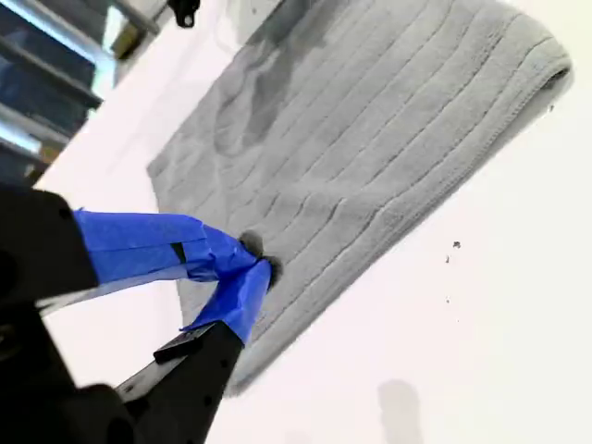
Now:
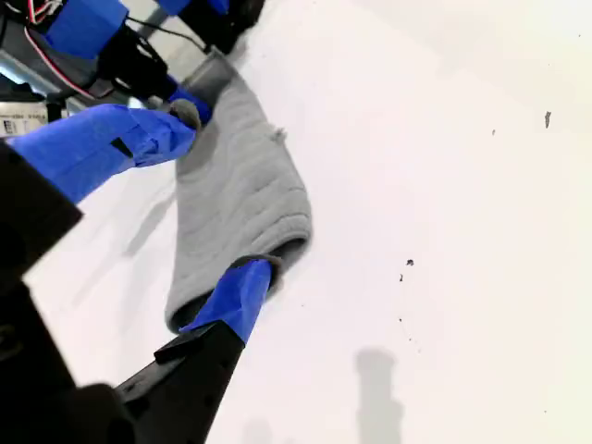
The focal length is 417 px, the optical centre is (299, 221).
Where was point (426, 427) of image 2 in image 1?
[463, 382]
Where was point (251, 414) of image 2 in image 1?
[286, 364]
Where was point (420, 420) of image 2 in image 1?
[456, 375]
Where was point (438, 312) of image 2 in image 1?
[472, 273]
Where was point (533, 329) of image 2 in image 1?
[569, 294]
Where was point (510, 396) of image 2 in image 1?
[544, 356]
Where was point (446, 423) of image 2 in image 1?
[482, 378]
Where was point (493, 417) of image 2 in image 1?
[528, 375]
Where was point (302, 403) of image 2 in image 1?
[338, 355]
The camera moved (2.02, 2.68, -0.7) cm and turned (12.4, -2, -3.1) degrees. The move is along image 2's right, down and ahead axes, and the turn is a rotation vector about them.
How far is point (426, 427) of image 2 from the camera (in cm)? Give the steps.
Same point in image 1: (463, 382)
Lens distortion: small
Corrected for the turn = (463, 382) rotated by (-12.4, 2, 3.1) degrees = (489, 512)
Shift in y = 512 − 427 = 85 px
Pixels from centre = 512 − 221 = 291 px
Depth = (focal length × move down − pixels from centre × move ahead) ÷ shift = (417 × 2.68 − 291 × (-0.7)) ÷ 85 = (1117.56 − (-203.7)) ÷ 85 = 1321.26 ÷ 85 = 15.5 cm
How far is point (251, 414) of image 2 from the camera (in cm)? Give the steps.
Same point in image 1: (286, 364)
Lens distortion: small
Corrected for the turn = (286, 364) rotated by (-12.4, 2, 3.1) degrees = (289, 474)
Shift in y = 474 − 414 = 60 px
Pixels from centre = 474 − 221 = 253 px
Depth = (focal length × move down − pixels from centre × move ahead) ÷ shift = (417 × 2.68 − 253 × (-0.7)) ÷ 60 = (1117.56 − (-177.1)) ÷ 60 = 1294.66 ÷ 60 = 21.6 cm
